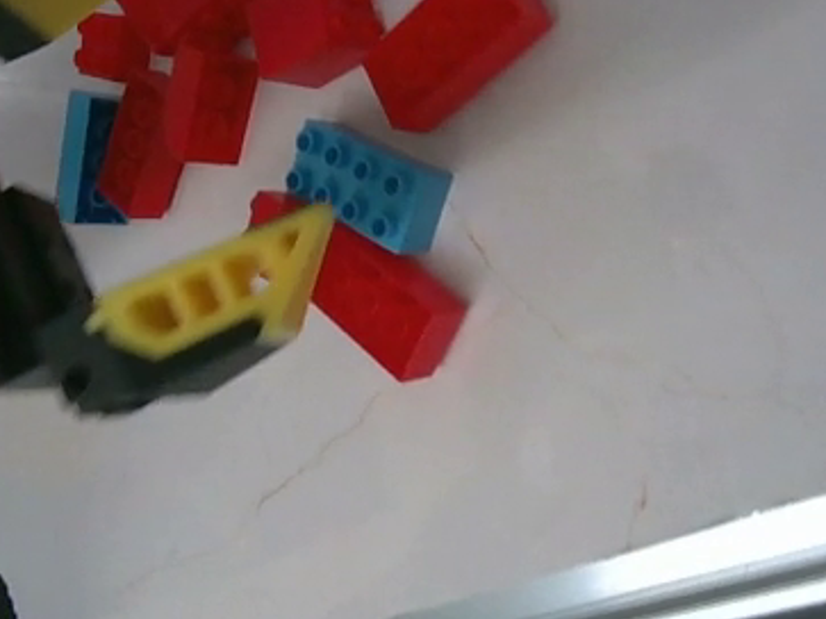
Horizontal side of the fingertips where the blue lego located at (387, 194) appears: left
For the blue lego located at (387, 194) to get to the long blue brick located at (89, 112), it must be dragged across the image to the left.
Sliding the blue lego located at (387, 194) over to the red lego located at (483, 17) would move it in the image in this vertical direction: up.
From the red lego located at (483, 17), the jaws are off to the left as seen in the photo.
